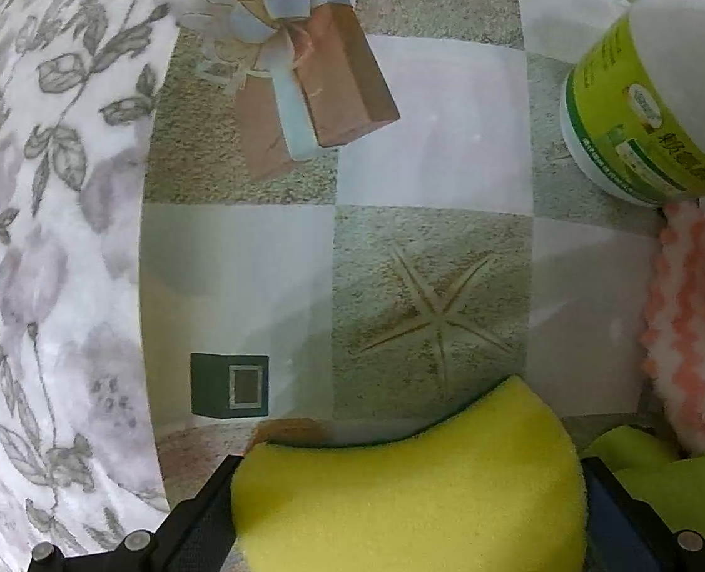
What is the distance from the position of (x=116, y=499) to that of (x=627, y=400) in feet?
0.70

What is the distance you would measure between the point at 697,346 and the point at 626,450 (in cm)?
4.4

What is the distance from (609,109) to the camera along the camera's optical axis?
77 millimetres

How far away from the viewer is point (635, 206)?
4.29 inches

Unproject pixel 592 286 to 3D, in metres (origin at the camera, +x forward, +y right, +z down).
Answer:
(0.110, 0.079, -0.003)

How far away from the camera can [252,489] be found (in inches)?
3.59

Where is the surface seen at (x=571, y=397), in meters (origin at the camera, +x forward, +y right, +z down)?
(0.110, 0.074, 0.036)

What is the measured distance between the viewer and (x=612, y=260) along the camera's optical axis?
0.11 metres

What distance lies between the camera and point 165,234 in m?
0.10

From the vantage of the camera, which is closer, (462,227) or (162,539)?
(162,539)

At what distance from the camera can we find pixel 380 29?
116 millimetres

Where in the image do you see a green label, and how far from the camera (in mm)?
[613,95], 73 mm

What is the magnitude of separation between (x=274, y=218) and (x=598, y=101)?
99mm

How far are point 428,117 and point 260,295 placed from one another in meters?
0.08

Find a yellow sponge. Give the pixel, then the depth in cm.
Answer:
(411, 522), 8.2 cm

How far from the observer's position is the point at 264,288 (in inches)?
4.48

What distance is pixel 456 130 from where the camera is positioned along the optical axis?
0.11 m

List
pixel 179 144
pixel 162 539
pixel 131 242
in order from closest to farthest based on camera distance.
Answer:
1. pixel 162 539
2. pixel 179 144
3. pixel 131 242
